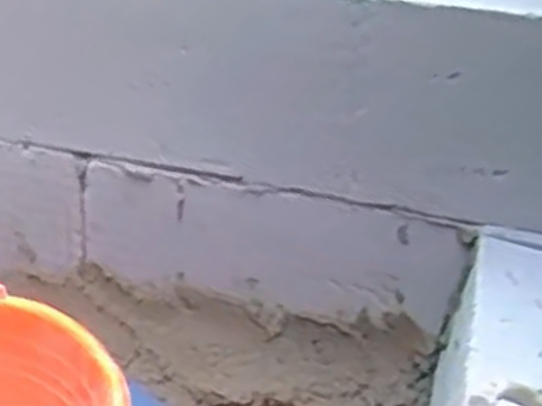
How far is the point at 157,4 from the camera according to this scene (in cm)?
83.7

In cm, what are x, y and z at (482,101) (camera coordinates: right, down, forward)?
(16.7, -8.1, 86.1)

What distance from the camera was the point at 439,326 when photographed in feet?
3.270

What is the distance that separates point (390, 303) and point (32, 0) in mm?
452

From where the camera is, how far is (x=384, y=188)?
91.6cm

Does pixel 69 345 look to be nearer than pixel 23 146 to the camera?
Yes

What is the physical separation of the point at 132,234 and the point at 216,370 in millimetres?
169

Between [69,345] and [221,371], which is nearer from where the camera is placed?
[69,345]

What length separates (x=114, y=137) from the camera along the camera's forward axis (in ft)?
3.051

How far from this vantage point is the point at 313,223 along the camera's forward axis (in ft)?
3.137

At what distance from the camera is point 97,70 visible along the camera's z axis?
0.891 metres

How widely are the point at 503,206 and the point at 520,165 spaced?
1.63 inches

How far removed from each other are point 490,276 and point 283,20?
28.2cm

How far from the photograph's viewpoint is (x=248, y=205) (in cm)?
95.8

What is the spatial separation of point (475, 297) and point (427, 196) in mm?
103

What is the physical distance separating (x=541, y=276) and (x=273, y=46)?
29.9cm

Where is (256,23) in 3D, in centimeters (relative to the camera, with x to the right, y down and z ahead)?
(-1.4, -14.9, 83.6)

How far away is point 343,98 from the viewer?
873mm

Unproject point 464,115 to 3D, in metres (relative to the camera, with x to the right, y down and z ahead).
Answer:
(0.155, -0.071, 0.872)

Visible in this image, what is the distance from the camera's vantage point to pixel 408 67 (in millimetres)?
847
